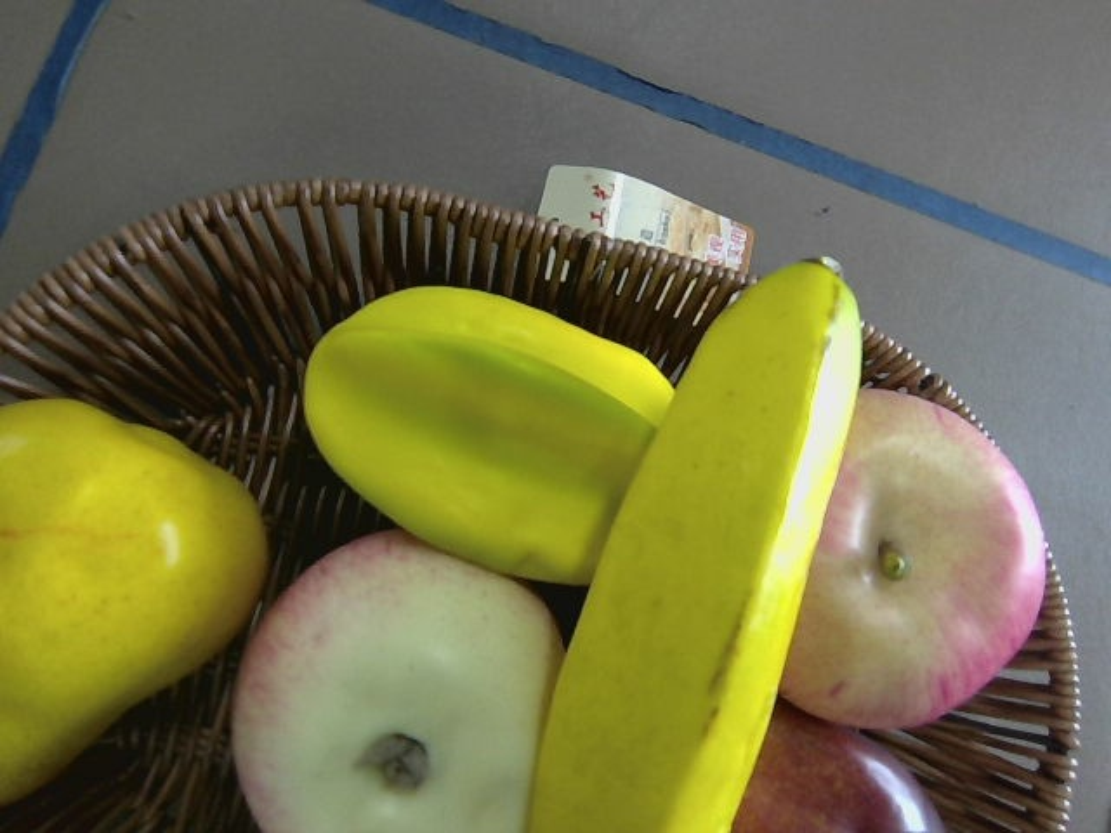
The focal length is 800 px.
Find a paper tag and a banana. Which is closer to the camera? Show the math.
Paper tag: at (615, 203), depth ≈ 25.6 cm
Banana: at (672, 667), depth ≈ 14.8 cm
Depths: 14.8 < 25.6
Closer to the camera: banana
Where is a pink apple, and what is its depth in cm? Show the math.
Location: (927, 573)
Endpoints: (886, 726), (970, 426)
Span in the image = sqrt((970 - 886)^2 + (726 - 426)^2) = 312 px
Real span ≈ 7.3 cm
Distance = focal length * real span / span in the image = 800 * 7.3 / 312 = 18.7 cm
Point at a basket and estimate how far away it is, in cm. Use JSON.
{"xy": [183, 325], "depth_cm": 21.4}
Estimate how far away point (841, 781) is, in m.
0.189
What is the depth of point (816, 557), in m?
0.177
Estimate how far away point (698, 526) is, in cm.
15.5
